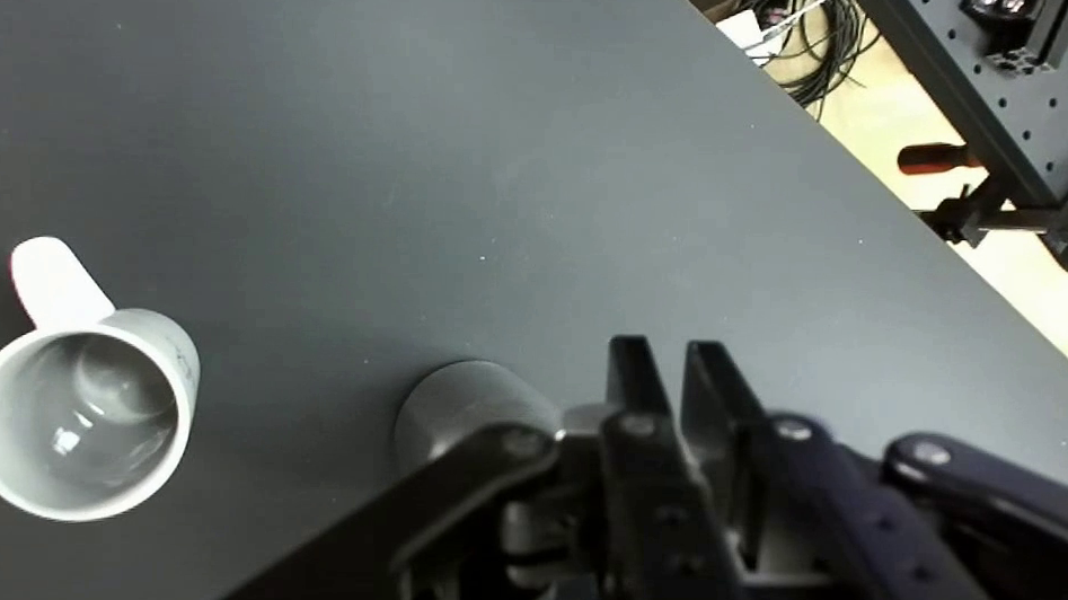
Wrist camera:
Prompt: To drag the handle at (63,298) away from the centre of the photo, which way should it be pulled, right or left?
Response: Left

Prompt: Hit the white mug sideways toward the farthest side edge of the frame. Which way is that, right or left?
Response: Right

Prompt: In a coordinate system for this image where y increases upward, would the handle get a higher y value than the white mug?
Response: Yes

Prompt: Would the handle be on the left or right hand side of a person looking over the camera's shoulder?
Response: Left

